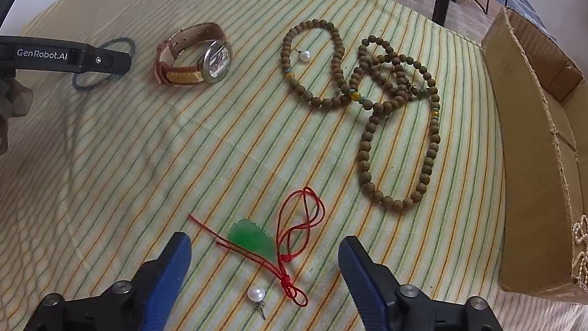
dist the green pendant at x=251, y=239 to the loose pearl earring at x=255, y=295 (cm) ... 3
